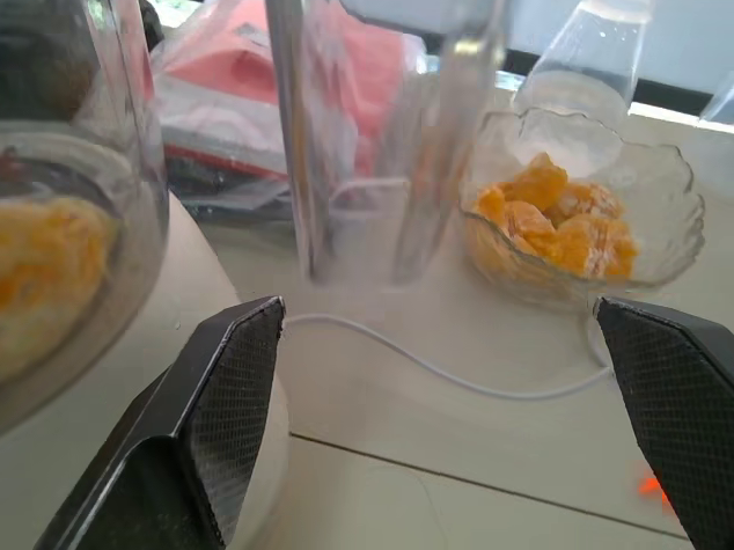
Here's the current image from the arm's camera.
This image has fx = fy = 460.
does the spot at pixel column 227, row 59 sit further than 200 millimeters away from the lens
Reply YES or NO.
YES
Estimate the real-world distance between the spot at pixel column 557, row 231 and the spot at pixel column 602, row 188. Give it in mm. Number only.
73
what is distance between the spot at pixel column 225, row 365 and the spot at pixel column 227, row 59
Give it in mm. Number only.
324
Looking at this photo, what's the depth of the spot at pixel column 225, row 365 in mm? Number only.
68
